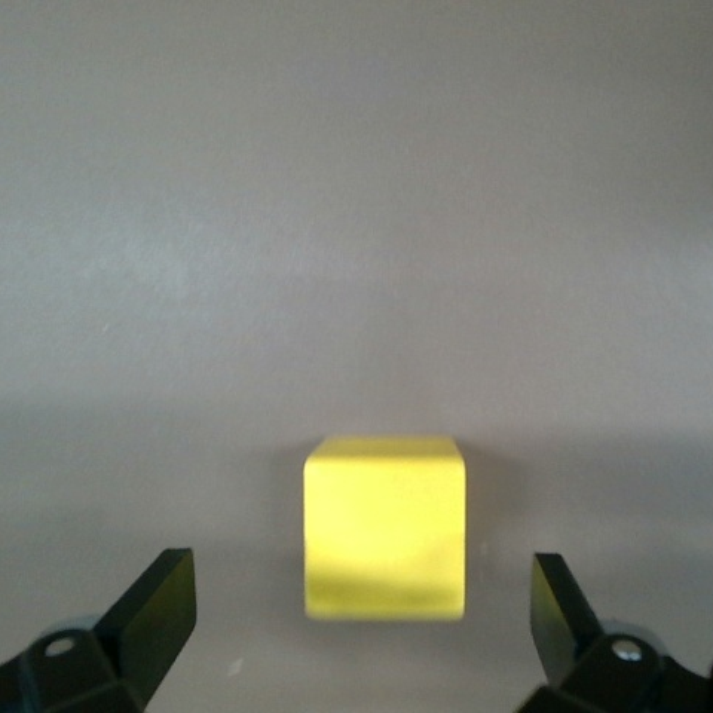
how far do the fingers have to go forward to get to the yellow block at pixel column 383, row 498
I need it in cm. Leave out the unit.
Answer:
1.4
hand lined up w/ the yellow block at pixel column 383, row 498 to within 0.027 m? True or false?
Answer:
true
